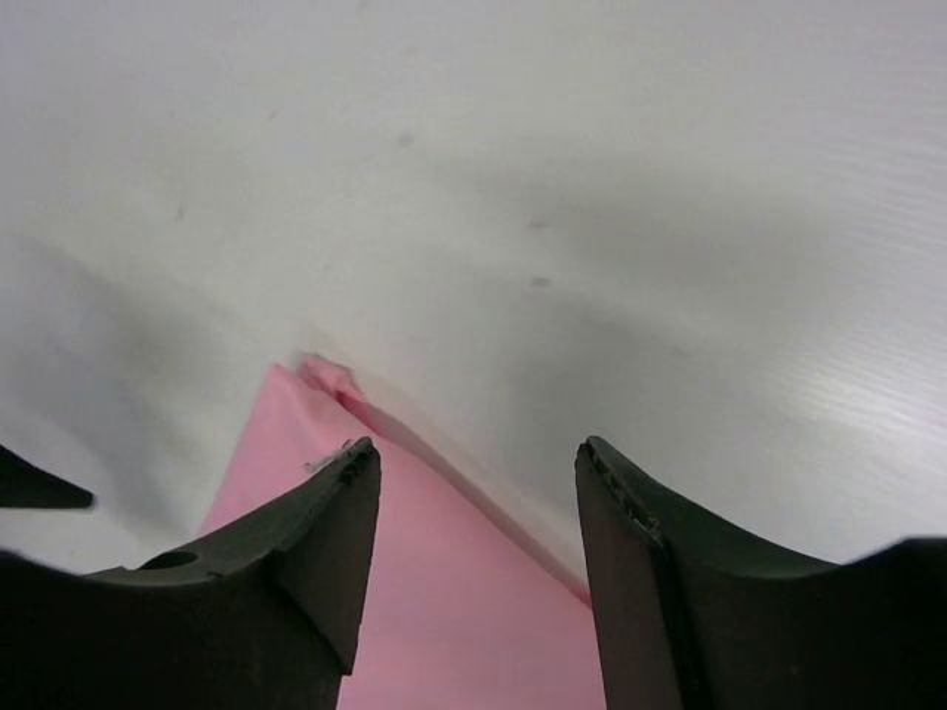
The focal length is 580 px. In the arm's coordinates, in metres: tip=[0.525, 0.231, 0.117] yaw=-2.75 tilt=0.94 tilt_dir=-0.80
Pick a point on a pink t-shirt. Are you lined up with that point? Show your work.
Pink t-shirt: pixel (474, 623)
Spot straight below the gripper: (599, 418)
Gap right in the image ≈ -0.066 m
Gap up in the image ≈ -0.105 m
Image right, in the arm's axes = (cos(yaw), sin(yaw)) = (cos(-2.75), sin(-2.75)) = (-0.924, -0.382)
Image up, in the arm's axes = (-sin(yaw), cos(yaw)) = (0.382, -0.924)
Move = gap right · image right + gap up · image up = -0.066 · (-0.924, -0.382) + (-0.105) · (0.382, -0.924) = (0.021, 0.122) m
Goal = tip + move = (0.525, 0.231) + (0.021, 0.122) = (0.546, 0.353) m
Distance to move = √(0.021² + 0.122²) = 0.124 m
Lined up (within 0.02 m)? 0.124 ≥ 0.02, so no
